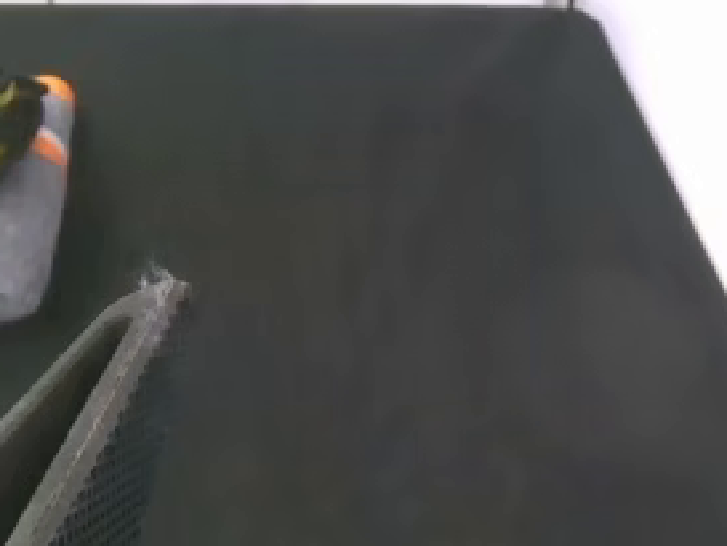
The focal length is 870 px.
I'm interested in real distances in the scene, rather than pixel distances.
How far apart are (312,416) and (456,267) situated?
5.28 inches

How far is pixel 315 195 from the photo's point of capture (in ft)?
1.805

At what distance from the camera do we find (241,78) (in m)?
0.649

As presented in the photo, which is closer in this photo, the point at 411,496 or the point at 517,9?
the point at 411,496

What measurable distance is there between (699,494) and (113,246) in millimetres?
346

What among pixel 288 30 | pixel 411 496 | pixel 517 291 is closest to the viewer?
pixel 411 496

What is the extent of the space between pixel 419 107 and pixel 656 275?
0.220 metres

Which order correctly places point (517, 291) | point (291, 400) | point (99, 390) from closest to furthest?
point (99, 390)
point (291, 400)
point (517, 291)

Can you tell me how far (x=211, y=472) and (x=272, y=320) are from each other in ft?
0.326

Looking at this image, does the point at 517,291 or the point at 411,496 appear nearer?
the point at 411,496

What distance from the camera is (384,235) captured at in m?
0.522

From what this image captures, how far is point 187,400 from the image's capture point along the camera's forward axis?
1.406 feet

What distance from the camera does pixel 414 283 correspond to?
491 mm

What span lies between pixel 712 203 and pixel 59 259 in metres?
0.382

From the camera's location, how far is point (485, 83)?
2.137 ft

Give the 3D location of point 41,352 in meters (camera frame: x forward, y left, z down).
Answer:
(0.452, 0.162, 0.042)

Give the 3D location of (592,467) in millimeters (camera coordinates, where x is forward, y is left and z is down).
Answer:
(398, -109, 92)

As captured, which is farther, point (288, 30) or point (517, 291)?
point (288, 30)

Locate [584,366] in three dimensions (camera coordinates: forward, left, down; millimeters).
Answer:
(444, -117, 49)

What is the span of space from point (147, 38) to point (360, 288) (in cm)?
31.7

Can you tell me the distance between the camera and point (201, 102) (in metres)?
0.627

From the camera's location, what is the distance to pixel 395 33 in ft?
2.316

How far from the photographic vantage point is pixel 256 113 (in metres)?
0.618
